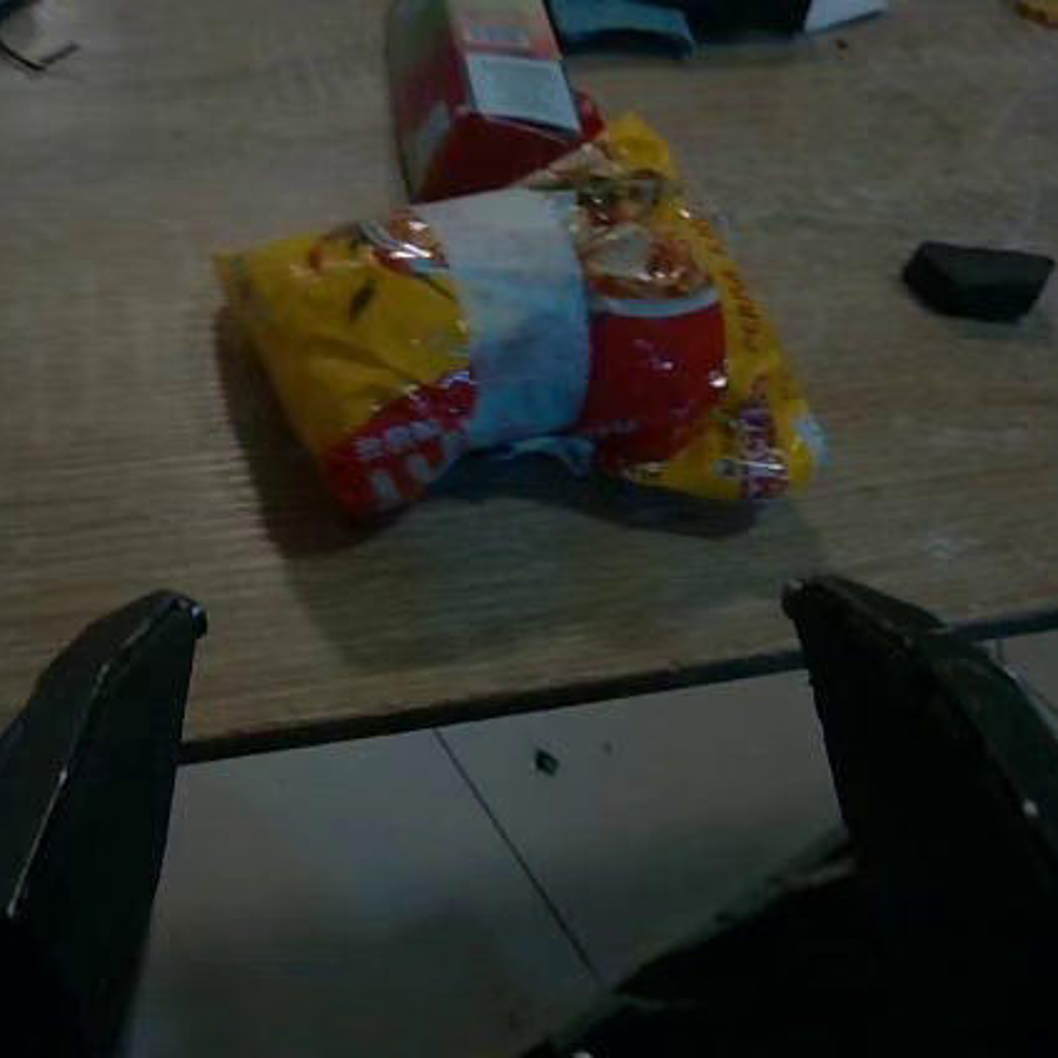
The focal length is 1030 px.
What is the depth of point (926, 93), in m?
0.358
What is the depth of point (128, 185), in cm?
28.0
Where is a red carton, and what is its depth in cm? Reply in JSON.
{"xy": [485, 103], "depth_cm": 26.4}
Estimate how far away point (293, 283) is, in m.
0.201
